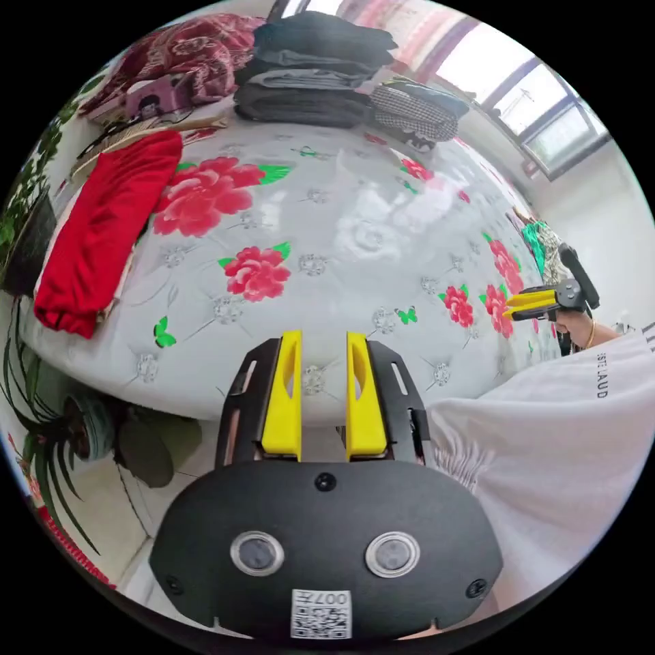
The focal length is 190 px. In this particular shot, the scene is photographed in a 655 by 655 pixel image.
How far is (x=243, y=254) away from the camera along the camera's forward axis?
0.243 meters

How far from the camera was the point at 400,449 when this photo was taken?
0.060m

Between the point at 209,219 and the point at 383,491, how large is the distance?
0.367 m

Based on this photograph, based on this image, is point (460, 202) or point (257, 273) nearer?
point (257, 273)

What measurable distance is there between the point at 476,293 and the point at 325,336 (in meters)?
0.379

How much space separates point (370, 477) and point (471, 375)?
379 millimetres

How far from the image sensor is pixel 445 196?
43.6cm

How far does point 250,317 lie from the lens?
0.227 metres

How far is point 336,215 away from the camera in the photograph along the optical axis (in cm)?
30.0

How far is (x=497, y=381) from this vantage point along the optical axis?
336 millimetres

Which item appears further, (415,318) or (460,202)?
(460,202)

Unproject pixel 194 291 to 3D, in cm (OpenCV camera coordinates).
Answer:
(-18.2, -5.5, 21.5)

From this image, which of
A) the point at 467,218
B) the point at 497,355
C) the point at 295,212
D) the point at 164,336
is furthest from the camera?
the point at 467,218

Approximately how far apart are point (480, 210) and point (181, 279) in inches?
35.86

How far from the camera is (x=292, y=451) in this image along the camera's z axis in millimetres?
61

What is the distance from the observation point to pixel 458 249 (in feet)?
1.248

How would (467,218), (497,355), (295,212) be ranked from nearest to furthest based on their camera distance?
(295,212), (497,355), (467,218)

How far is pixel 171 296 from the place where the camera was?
20.6cm

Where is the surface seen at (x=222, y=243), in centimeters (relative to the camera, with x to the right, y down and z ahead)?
(-16.0, -13.1, 23.8)

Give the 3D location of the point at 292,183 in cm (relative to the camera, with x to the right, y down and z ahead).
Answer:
(-7.3, -28.0, 29.4)

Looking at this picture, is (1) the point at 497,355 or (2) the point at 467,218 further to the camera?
(2) the point at 467,218

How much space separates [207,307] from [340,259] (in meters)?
0.202
